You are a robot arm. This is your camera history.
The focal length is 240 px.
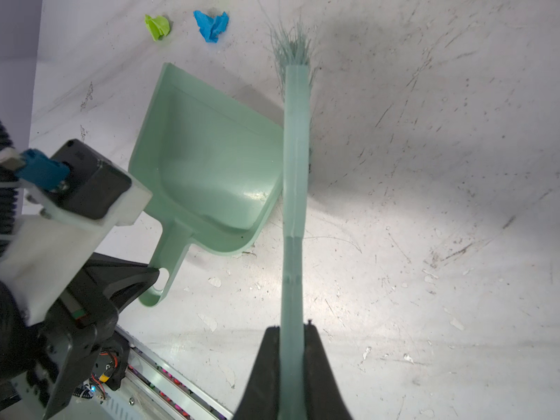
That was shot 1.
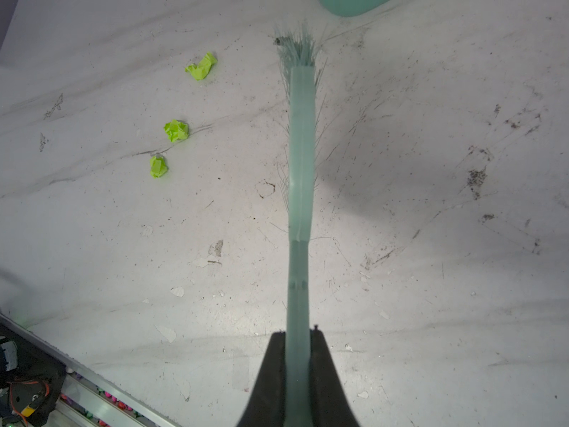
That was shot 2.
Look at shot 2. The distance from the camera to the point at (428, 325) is 22.3 cm.
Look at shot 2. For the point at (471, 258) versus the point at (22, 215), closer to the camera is the point at (471, 258).
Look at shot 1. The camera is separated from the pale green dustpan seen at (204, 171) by 25.0 cm.
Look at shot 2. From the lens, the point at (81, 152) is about 36.0 cm away.
